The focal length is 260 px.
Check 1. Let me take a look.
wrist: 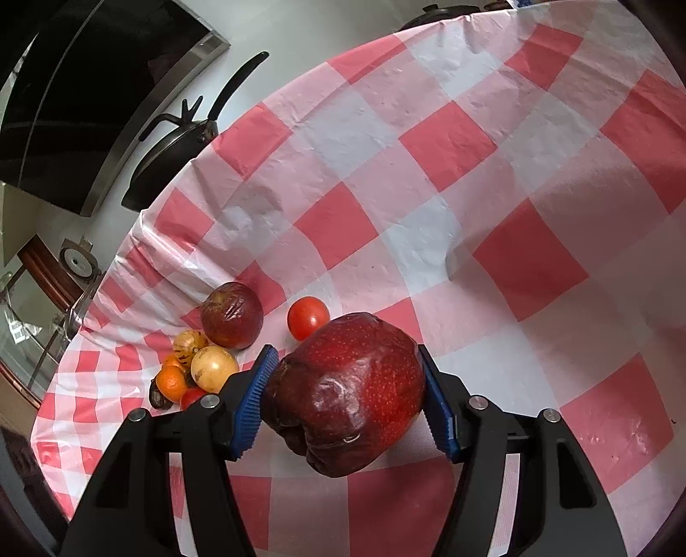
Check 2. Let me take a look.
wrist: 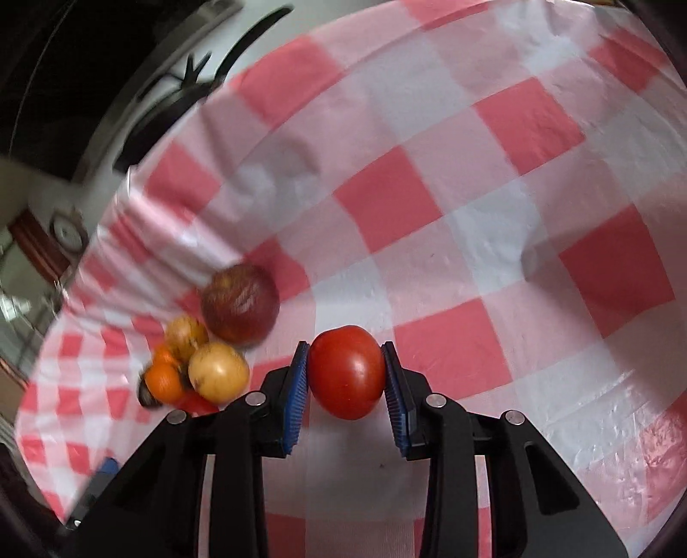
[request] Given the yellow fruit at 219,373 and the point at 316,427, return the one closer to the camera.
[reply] the point at 316,427
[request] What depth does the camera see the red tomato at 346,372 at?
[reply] 9.6 cm
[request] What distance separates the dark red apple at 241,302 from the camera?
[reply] 17.7 cm
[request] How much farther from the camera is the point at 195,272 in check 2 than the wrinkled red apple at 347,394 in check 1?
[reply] 14.5 cm
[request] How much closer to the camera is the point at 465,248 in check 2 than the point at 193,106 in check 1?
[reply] 27.3 cm
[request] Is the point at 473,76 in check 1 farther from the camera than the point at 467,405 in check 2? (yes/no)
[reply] yes
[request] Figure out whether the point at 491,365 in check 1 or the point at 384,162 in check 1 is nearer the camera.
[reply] the point at 491,365 in check 1
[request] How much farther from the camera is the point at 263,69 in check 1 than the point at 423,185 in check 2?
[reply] 39.1 cm
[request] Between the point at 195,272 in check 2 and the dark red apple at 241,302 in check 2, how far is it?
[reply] 8.2 cm
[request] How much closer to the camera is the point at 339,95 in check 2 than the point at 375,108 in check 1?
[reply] 4.0 cm
